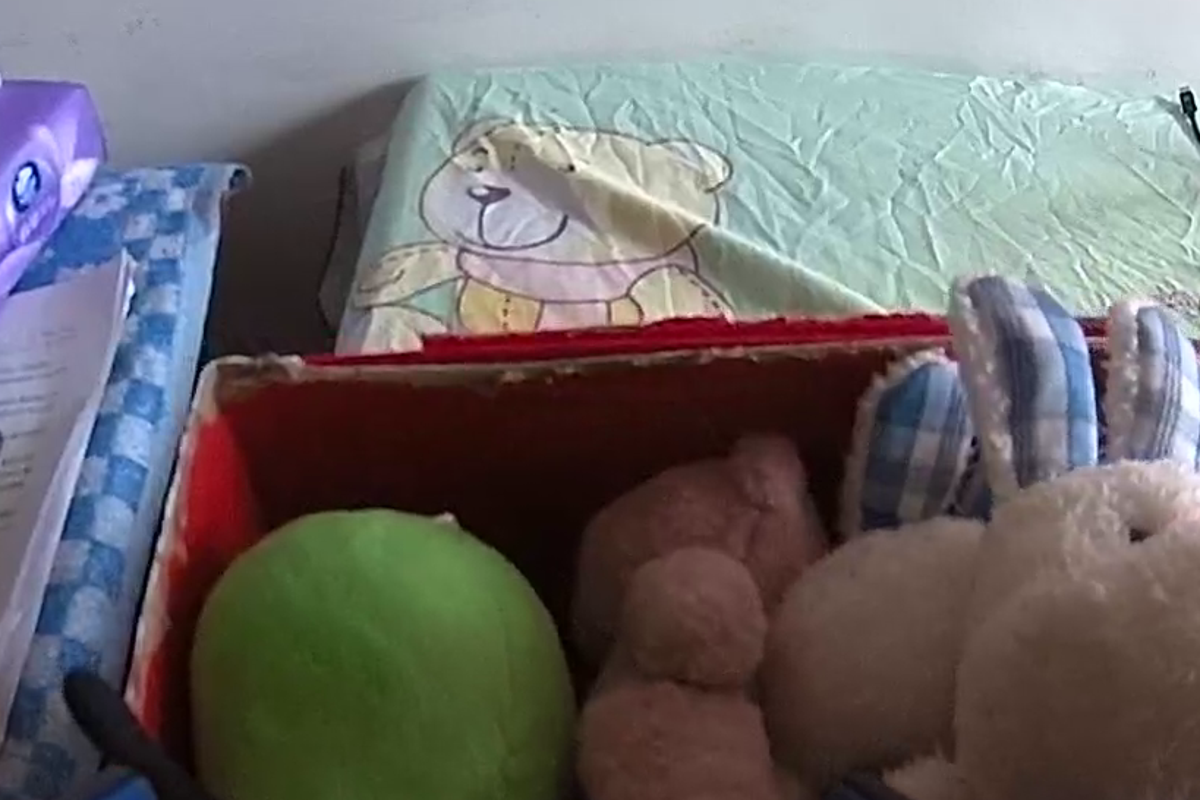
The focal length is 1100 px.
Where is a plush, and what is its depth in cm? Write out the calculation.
Location: (378, 679)
Opposite edges: (215, 794), (564, 799)
Size in the image = sqrt((564 - 215)^2 + (799 - 794)^2) = 349 px
Actual size ≈ 6.2 cm
Depth = focal length * actual size / size in the image = 1100 * 6.2 / 349 = 19.5 cm
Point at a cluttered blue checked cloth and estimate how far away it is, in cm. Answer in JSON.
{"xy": [158, 221], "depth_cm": 53.5}
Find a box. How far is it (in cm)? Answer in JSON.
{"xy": [517, 440], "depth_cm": 25.4}
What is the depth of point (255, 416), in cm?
24.7
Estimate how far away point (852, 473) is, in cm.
24.3
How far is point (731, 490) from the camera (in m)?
0.243
